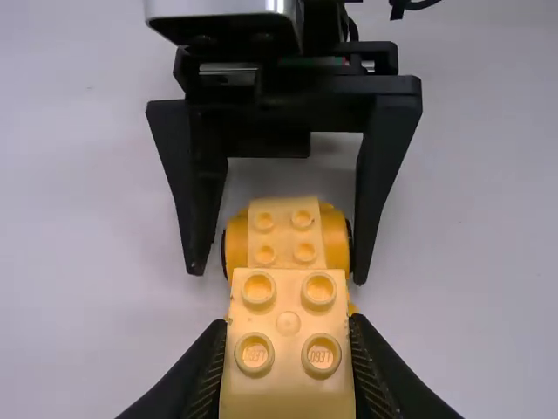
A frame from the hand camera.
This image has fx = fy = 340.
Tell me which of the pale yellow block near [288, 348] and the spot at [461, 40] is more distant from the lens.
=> The spot at [461, 40] sits farther back.
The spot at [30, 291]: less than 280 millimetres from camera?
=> yep
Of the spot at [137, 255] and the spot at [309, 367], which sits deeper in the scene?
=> The farther one is the spot at [137, 255].
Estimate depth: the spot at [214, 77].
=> Approximately 154 millimetres.
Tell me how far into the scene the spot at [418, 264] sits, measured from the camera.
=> Around 173 millimetres.
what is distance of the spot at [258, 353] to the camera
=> Roughly 83 millimetres from the viewpoint.
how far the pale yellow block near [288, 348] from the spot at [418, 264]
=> I get 112 millimetres.
